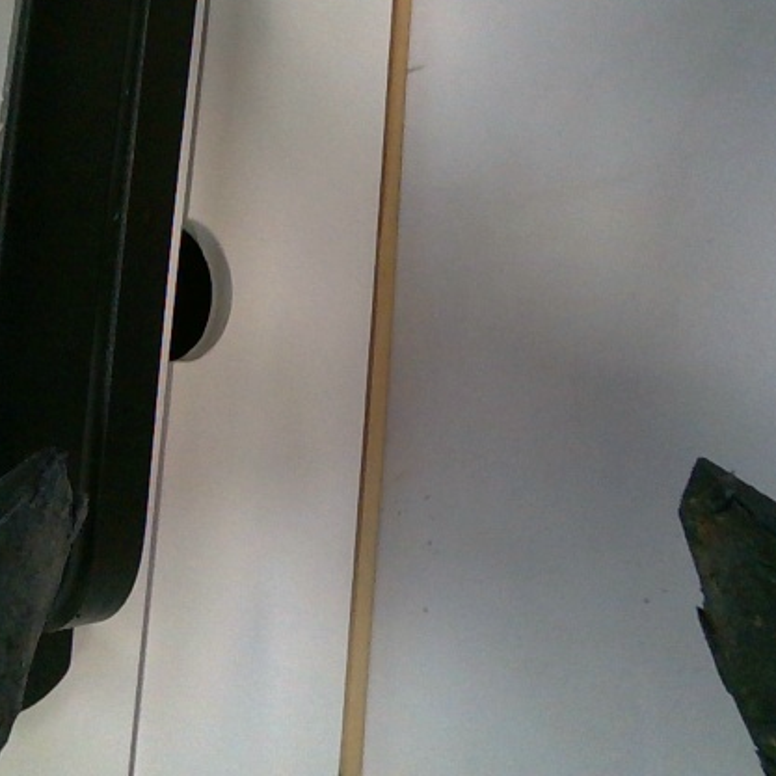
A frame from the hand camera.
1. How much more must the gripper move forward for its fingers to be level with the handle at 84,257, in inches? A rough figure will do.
2 in.
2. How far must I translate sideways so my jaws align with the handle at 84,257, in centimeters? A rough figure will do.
Left 5 cm.
